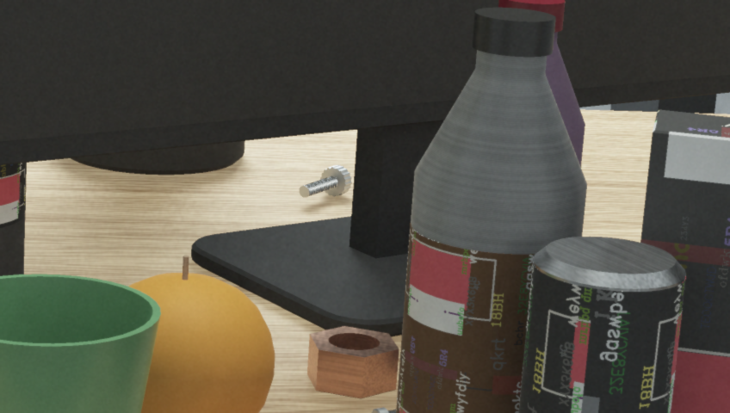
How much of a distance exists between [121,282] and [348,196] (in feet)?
0.801

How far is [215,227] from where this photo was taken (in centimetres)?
117.0

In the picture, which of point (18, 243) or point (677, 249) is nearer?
point (677, 249)

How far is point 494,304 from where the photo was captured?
72.0 cm

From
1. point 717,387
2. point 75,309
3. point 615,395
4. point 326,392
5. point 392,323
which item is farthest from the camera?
point 392,323

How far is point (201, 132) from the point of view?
39.01 inches

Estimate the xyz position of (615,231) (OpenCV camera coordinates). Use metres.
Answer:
(0.156, 0.016, 1.222)

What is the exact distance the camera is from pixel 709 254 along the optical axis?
2.308 ft

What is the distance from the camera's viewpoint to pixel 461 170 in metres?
0.716

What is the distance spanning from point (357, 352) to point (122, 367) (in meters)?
0.212

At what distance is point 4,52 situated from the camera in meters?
0.913

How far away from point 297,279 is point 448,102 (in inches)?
5.22

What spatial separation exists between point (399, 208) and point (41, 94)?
0.804ft

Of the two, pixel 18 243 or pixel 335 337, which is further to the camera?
pixel 18 243

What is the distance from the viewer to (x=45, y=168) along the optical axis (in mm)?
1278

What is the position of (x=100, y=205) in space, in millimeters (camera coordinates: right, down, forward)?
(-162, -1, 1200)

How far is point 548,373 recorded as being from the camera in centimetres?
67.3
